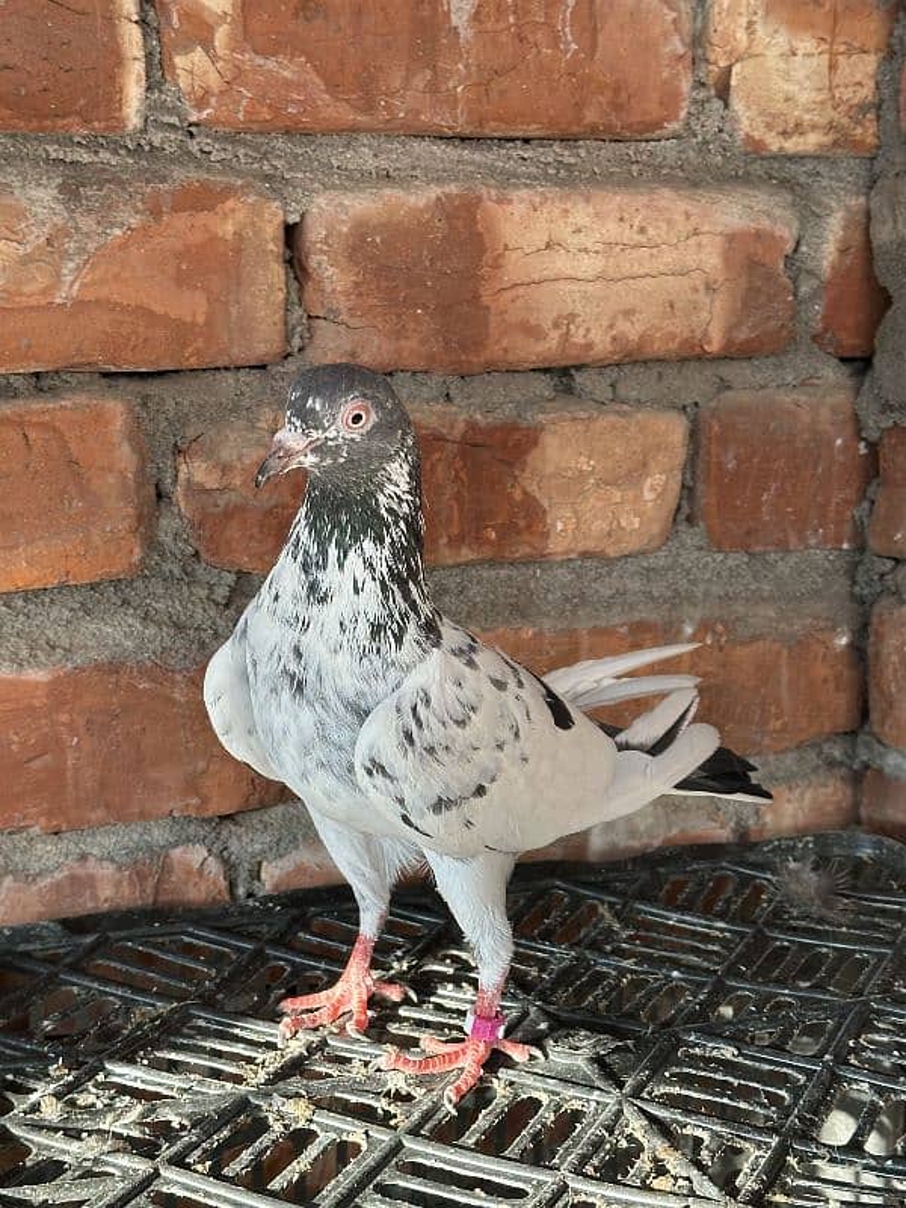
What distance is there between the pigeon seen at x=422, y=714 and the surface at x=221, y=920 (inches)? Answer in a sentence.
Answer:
The estimated distance from the surface at x=221, y=920 to the pigeon seen at x=422, y=714 is 7.5 in.
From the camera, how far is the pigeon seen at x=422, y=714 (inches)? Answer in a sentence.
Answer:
The z-distance from the camera to the pigeon seen at x=422, y=714 is 35.6 in.
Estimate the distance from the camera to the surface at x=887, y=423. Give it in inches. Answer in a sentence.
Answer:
Along the camera's viewing axis, the surface at x=887, y=423 is 43.8 in out.
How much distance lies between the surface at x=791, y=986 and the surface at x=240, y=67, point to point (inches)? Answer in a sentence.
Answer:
The distance from the surface at x=791, y=986 to the surface at x=240, y=67 is 18.9 in.
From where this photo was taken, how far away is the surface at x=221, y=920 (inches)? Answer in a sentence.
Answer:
In this image, the depth of the surface at x=221, y=920 is roughly 40.6 in.
